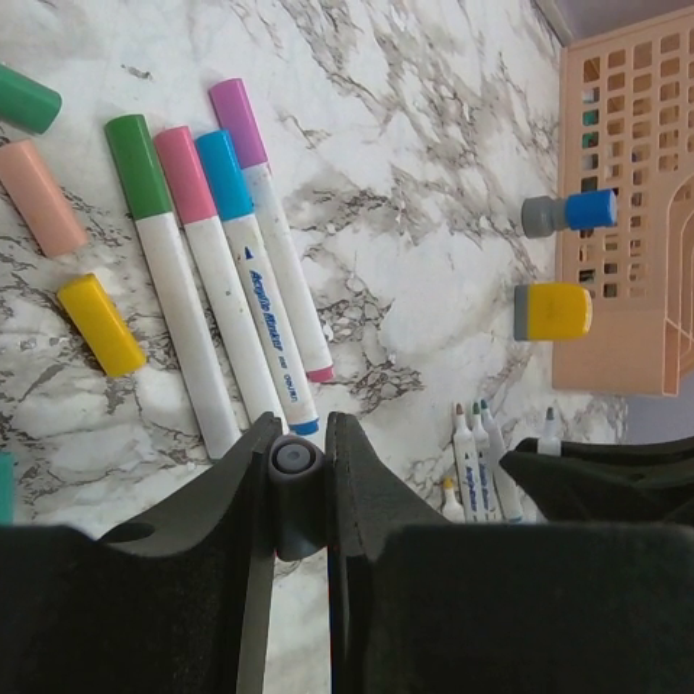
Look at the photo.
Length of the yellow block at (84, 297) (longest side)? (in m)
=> 0.031 m
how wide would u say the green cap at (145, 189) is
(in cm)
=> 1.3 cm
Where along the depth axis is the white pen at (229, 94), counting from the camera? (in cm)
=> 20.2 cm
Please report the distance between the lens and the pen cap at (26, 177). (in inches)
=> 5.8 in
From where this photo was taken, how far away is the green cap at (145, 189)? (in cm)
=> 17.5 cm
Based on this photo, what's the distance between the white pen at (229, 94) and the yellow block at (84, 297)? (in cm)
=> 9.3 cm
